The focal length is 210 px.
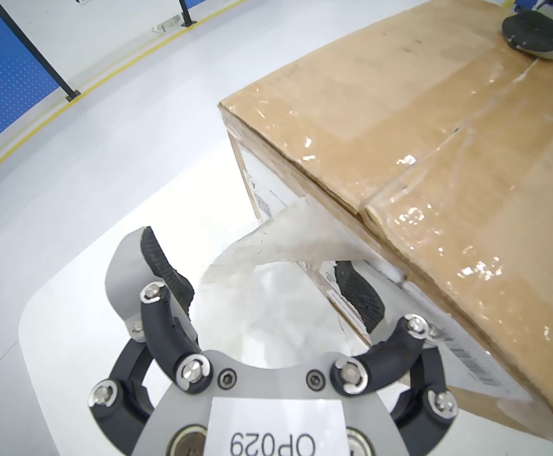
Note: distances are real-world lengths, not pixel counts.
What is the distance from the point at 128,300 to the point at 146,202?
0.285 meters

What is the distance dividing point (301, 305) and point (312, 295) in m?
0.017

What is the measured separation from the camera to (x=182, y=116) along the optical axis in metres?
1.443

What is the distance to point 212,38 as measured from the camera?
1.900 m

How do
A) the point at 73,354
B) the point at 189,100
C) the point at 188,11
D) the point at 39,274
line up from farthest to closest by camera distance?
the point at 188,11 → the point at 189,100 → the point at 39,274 → the point at 73,354

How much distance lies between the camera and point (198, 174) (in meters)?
0.327

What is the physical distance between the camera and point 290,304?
0.237 m

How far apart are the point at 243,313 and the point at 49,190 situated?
1.886 m

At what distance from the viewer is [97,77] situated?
1875 millimetres

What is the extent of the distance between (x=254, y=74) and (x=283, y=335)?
6.089 feet

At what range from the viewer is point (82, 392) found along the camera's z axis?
0.204 metres

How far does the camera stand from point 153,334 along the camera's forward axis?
6.8 cm

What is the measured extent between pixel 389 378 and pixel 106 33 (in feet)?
9.740

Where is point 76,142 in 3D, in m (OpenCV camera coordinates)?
(-1.532, -0.657, 1.477)

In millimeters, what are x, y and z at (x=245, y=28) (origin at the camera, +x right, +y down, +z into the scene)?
(-288, -1885, 1913)

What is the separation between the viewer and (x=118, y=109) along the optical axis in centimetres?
158.7

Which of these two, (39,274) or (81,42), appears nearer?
(39,274)

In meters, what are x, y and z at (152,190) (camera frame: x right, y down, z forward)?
(-0.717, -0.215, 1.182)

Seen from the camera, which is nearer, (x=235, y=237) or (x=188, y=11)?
(x=235, y=237)

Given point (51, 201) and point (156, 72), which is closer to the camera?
point (51, 201)

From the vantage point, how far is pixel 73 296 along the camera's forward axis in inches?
10.10

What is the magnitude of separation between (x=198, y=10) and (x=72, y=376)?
3.240 meters

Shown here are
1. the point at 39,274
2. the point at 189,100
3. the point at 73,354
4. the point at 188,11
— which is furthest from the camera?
the point at 188,11
